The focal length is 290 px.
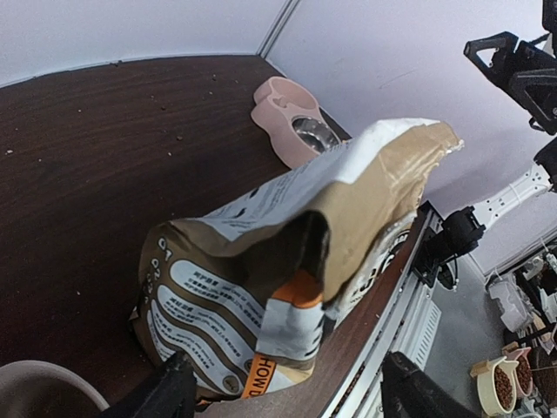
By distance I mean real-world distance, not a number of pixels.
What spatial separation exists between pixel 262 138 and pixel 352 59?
417 millimetres

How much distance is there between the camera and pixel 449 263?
2.144ft

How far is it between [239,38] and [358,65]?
352 millimetres

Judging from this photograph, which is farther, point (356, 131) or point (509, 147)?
point (356, 131)

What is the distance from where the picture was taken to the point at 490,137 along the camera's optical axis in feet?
2.039

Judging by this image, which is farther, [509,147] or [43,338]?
[509,147]

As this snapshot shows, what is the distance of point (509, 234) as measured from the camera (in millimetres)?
665

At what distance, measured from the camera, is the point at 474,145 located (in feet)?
2.150

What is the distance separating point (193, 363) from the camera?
16.5cm

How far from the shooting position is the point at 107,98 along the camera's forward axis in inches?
16.50

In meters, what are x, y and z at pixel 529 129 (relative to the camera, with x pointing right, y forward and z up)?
(0.625, 0.550, 0.228)

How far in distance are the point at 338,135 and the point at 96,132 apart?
0.576 meters

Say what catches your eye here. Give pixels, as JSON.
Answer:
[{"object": "bag", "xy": [287, 252]}]

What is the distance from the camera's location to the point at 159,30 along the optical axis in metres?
0.525

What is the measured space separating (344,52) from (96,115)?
2.205ft

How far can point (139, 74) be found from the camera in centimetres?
49.9

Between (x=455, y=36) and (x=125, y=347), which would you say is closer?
(x=125, y=347)

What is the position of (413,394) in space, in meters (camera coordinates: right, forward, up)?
(0.036, 0.067, -0.050)
